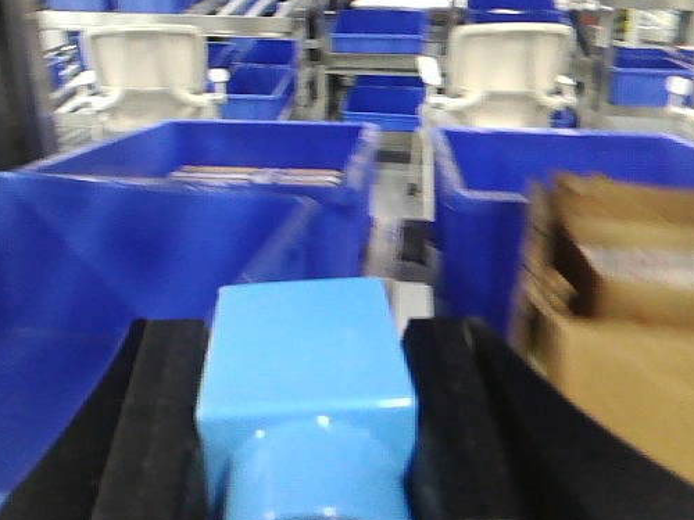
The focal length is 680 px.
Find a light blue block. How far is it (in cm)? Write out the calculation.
Pixel: (304, 391)
Edges: (196, 407), (414, 407)
Size in the image = 414 - 196 = 218 px
Real size ~ 2.9 cm
Distance = focal length * real size / size in the image = 680 * 2.9 / 218 = 9.0 cm
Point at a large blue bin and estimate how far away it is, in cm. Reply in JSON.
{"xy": [39, 302], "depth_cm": 66.2}
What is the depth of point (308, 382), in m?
0.09
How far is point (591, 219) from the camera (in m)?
0.53
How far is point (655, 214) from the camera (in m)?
0.54
